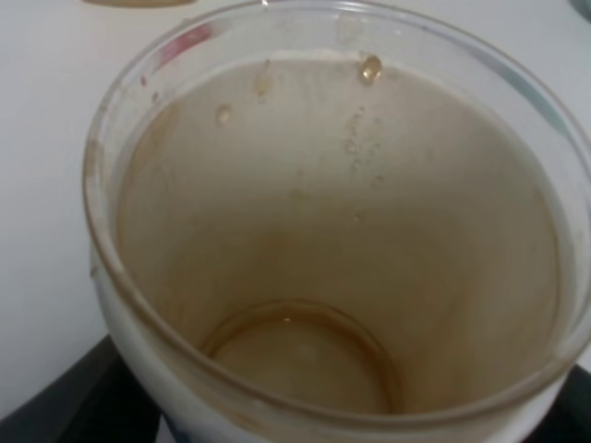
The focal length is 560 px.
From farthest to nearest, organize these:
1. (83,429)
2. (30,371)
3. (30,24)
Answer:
(30,24) → (30,371) → (83,429)

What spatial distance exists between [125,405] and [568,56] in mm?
270

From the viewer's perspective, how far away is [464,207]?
134 mm

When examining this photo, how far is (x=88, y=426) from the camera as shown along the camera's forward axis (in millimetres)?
84

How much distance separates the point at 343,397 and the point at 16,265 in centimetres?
10.9

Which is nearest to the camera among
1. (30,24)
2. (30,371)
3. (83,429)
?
(83,429)

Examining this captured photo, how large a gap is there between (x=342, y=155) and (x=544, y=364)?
68mm

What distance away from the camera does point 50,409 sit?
0.264ft

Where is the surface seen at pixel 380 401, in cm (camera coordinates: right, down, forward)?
(2.4, 5.1, 16.2)

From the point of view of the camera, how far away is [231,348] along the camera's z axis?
0.552 feet

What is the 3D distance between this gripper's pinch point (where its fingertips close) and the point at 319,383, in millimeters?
47

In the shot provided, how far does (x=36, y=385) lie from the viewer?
15.8 centimetres

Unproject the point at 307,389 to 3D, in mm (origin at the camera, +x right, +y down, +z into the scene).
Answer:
(3, 48, 163)

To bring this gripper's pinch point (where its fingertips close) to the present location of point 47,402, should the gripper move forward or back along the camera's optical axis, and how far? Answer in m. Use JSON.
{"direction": "back", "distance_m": 0.038}

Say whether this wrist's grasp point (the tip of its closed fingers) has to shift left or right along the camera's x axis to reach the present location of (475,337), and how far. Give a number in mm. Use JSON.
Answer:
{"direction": "right", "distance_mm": 37}

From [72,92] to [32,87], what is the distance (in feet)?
0.051

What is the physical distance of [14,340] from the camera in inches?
6.45

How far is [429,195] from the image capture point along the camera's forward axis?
0.138 meters

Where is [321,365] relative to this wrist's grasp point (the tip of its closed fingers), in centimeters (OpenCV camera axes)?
(0.5, 1.3, 4.7)

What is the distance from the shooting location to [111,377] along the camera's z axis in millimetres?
94

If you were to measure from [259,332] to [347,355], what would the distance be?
0.028 m

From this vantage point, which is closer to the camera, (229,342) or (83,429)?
(83,429)

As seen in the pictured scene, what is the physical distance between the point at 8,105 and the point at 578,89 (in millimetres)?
248

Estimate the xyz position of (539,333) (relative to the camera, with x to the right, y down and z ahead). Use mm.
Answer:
(44, 20, 104)

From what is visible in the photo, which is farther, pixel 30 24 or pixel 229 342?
pixel 30 24

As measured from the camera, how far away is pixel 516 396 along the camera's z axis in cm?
10.1

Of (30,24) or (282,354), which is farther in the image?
(30,24)
